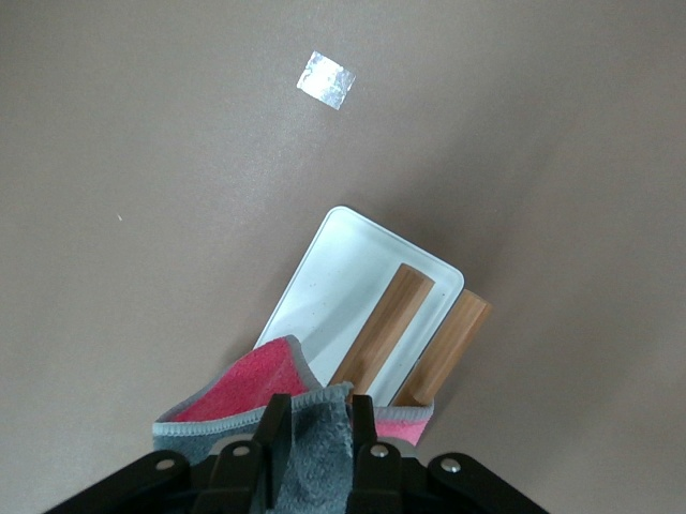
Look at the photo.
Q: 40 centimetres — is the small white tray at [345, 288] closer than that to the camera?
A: Yes
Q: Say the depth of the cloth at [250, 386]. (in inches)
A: It's about 7.5 inches away.
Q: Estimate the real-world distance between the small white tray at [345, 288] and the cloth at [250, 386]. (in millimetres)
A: Best guess: 111 millimetres.
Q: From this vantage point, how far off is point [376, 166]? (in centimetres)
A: Around 27.2 centimetres.
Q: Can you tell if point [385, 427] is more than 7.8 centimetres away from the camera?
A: Yes
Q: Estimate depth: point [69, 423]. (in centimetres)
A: Its depth is about 30.5 centimetres.
